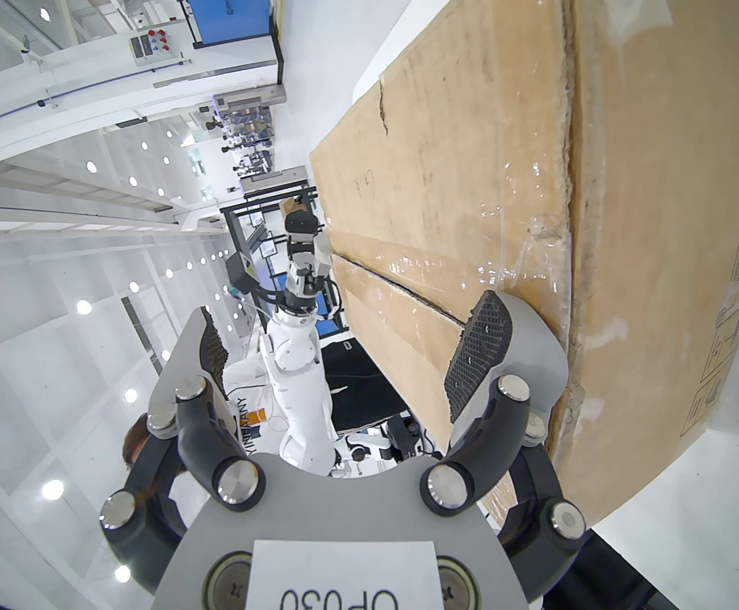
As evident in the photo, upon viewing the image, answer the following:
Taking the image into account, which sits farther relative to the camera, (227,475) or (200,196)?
(200,196)

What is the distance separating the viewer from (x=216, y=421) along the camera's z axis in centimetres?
7.4

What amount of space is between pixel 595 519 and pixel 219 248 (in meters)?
7.079

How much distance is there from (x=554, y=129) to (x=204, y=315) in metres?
0.123

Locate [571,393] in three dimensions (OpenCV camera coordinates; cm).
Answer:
(6.9, 3.1, 8.1)

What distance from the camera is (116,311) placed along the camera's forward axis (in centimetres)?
469.5

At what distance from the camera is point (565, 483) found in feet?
0.316

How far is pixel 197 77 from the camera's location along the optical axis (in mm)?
3229

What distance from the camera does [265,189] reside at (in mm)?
4078

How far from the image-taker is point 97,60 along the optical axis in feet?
8.962

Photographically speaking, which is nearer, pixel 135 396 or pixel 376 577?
pixel 376 577

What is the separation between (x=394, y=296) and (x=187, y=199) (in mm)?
6809

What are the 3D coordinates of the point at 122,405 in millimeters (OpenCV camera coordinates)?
(-3924, 1881, 4513)

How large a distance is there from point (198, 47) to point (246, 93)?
76.9 cm

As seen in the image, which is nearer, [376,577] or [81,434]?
[376,577]

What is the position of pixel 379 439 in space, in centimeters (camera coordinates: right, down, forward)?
(23.8, 139.2, 259.7)

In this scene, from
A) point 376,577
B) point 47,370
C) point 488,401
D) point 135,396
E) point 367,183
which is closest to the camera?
point 376,577

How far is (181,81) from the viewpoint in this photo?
316.0 centimetres

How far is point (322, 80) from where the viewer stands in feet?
8.221

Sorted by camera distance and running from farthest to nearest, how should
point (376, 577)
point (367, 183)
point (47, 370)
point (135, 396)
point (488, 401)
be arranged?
point (135, 396)
point (47, 370)
point (367, 183)
point (488, 401)
point (376, 577)

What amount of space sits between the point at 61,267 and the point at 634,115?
5816mm

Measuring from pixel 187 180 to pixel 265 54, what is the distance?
10.541ft

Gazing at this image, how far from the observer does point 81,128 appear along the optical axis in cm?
291.2
